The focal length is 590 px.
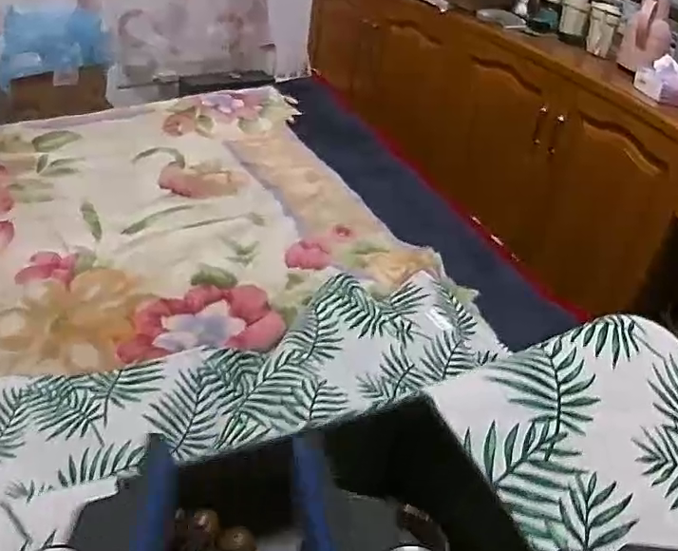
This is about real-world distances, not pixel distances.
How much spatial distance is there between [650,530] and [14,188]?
1.016 metres

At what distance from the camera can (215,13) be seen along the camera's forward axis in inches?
73.00

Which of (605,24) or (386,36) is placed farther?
(386,36)

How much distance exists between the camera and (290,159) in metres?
1.135

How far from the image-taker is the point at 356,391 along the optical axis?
0.595 m

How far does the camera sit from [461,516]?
21.4 centimetres

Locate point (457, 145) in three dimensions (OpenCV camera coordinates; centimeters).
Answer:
(35.3, -37.6, 166.1)

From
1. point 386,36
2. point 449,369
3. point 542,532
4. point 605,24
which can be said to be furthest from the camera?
point 386,36

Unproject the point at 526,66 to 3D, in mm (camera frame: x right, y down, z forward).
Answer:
(501, -535, 1399)

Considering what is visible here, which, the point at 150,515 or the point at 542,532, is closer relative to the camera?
the point at 150,515

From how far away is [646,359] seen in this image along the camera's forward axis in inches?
14.60

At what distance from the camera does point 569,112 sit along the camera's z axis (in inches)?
52.26

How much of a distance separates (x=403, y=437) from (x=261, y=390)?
356 millimetres

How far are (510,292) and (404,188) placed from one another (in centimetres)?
31.3

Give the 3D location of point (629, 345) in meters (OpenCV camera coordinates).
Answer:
(0.208, 0.046, 0.376)

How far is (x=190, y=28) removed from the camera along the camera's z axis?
1844 mm

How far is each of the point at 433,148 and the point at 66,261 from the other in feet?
4.076

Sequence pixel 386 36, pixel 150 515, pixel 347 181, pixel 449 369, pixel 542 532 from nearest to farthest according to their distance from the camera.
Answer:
1. pixel 150 515
2. pixel 542 532
3. pixel 449 369
4. pixel 347 181
5. pixel 386 36

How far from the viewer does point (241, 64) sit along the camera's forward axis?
6.572 feet

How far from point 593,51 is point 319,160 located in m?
0.949

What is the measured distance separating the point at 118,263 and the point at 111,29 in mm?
1297

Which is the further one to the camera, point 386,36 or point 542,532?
point 386,36

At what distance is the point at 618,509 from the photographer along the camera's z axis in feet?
0.885
